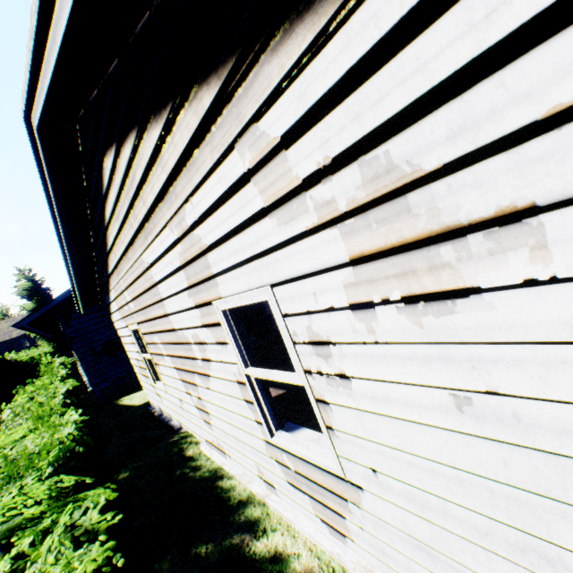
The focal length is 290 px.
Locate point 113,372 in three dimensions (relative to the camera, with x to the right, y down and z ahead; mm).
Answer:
(-7431, 3706, 12289)

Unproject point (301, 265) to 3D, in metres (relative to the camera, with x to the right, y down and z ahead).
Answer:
(0.09, -0.13, 1.77)

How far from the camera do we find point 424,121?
104 cm

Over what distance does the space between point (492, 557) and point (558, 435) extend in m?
0.93

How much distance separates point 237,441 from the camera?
385 cm

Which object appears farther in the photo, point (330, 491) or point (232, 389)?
point (232, 389)

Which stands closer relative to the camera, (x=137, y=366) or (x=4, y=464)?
(x=4, y=464)

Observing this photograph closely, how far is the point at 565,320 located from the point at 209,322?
9.27ft

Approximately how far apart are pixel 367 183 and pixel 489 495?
5.18ft

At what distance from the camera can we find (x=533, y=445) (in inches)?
45.1

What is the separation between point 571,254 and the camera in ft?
2.88

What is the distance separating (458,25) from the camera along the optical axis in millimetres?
885

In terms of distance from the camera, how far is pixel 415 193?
1.14 m

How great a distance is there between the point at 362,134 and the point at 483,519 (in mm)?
1944

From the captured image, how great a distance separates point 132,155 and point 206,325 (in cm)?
203

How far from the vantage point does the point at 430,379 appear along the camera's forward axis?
4.53 feet

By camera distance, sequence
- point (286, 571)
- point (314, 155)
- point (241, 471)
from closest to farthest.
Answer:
point (314, 155), point (286, 571), point (241, 471)

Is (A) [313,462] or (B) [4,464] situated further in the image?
(B) [4,464]

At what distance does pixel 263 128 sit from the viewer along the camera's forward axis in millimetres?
1608

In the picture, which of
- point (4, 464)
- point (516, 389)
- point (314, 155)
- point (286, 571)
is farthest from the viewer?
point (4, 464)

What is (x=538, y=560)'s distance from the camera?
4.25 feet

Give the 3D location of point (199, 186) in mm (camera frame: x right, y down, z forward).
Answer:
(-709, -811, 2326)

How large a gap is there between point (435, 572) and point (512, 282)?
2.03 metres
